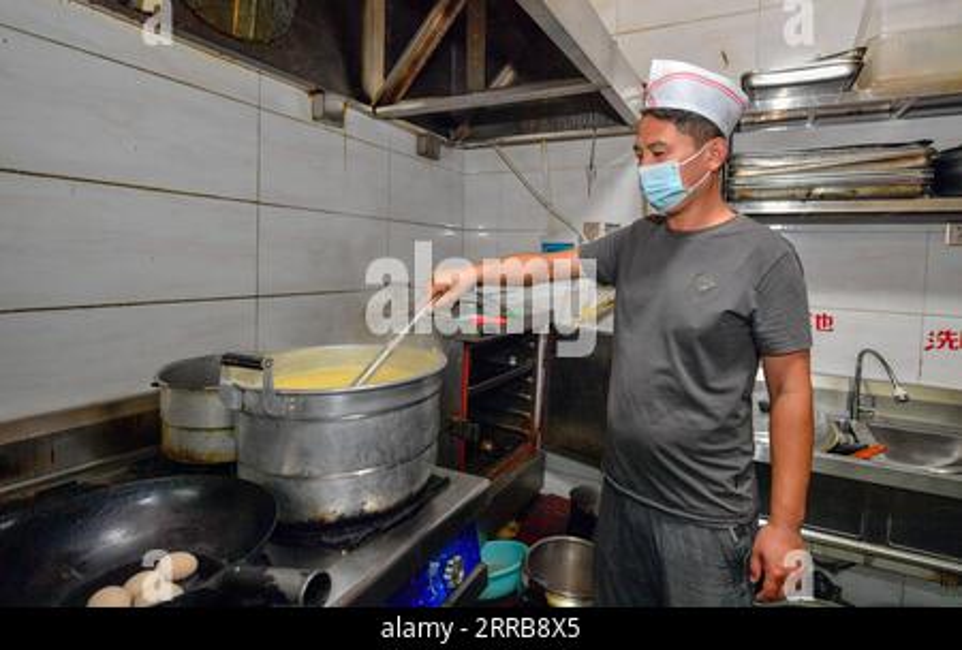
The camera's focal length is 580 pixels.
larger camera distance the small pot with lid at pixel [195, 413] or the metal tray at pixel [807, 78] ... The metal tray
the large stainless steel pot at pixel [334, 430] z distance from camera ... 1.03 meters
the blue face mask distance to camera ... 1.36 meters
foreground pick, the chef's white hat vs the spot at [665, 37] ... The chef's white hat
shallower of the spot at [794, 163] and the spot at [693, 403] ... The spot at [693, 403]
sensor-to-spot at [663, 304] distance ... 1.36 meters
